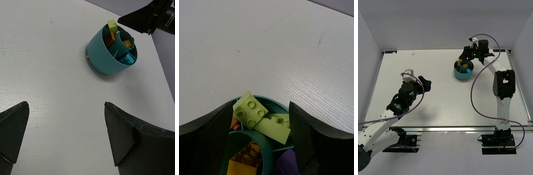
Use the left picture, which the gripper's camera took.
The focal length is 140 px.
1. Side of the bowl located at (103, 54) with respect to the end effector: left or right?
Right.
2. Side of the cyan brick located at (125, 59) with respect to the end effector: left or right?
Right.
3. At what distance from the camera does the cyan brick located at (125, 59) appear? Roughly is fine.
44 centimeters.
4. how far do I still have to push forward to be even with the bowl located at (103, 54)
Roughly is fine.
26 centimeters.
